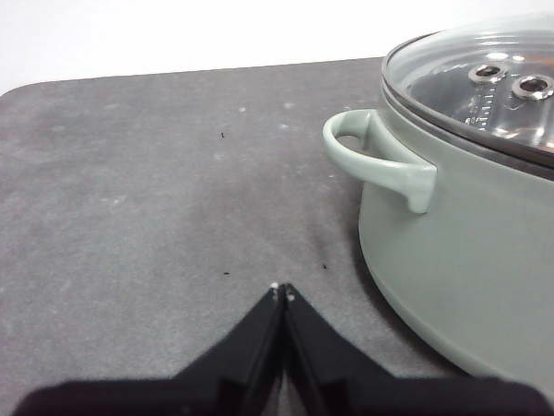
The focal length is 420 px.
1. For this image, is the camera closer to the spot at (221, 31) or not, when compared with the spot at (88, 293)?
no
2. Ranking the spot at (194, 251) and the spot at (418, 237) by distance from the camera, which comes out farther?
the spot at (194, 251)
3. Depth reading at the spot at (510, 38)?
29.9 centimeters
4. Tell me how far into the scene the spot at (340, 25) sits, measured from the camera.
72.3 centimeters
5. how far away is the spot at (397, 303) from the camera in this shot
23.8 centimeters
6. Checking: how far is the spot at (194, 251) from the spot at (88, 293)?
8.0 centimeters
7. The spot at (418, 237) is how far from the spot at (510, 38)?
19.1 centimeters
